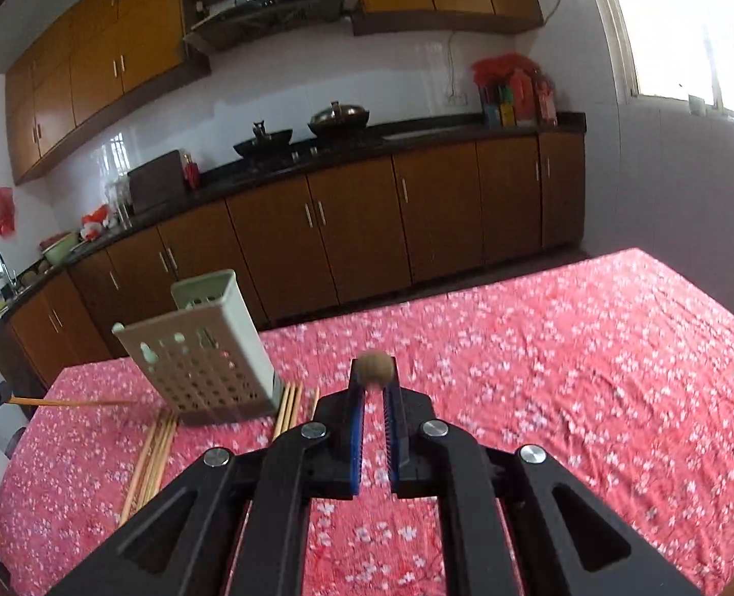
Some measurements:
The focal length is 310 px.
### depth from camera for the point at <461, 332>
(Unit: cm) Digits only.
37.2

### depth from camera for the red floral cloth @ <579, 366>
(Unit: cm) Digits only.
27.6

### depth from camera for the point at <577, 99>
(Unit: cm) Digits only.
124.6

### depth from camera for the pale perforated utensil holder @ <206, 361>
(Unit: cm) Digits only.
26.2

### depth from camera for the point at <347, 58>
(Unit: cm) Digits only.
148.0

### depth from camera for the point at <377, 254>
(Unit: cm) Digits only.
150.7

